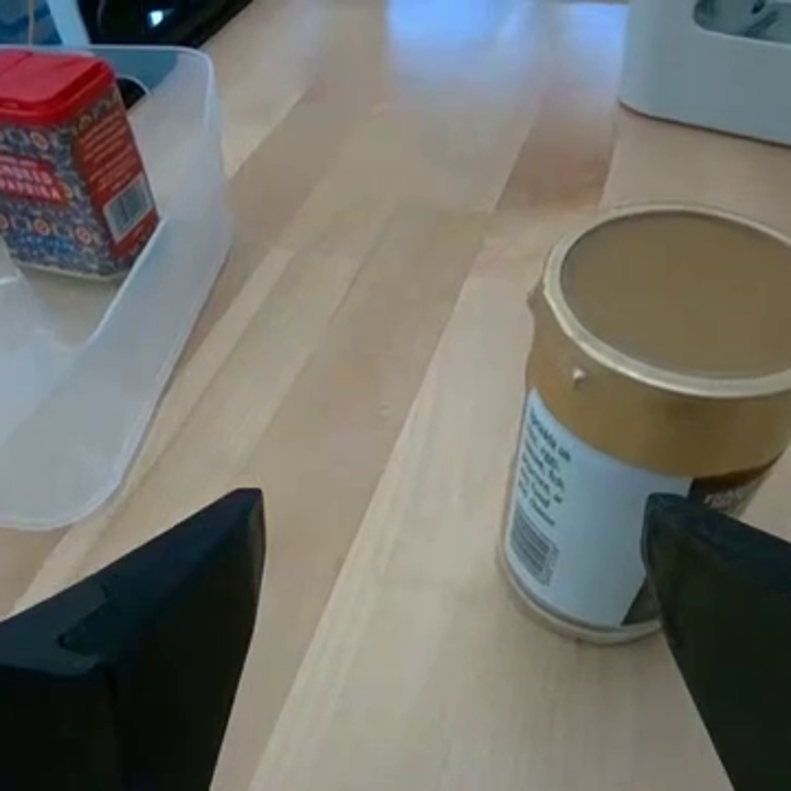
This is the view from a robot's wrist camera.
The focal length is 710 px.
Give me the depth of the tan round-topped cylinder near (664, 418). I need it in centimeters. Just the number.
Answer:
13.0
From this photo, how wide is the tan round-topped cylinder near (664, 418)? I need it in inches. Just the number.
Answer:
2.1
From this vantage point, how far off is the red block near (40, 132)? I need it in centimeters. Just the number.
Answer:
26.7
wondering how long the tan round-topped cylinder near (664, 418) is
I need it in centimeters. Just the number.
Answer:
11.5
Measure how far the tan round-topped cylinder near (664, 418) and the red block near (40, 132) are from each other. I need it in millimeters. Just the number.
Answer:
249
